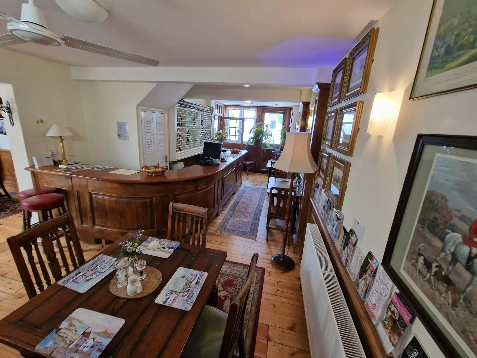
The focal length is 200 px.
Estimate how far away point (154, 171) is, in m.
2.71
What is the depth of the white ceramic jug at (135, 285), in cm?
115.9
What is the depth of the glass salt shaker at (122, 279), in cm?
120.1
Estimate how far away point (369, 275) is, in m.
1.05
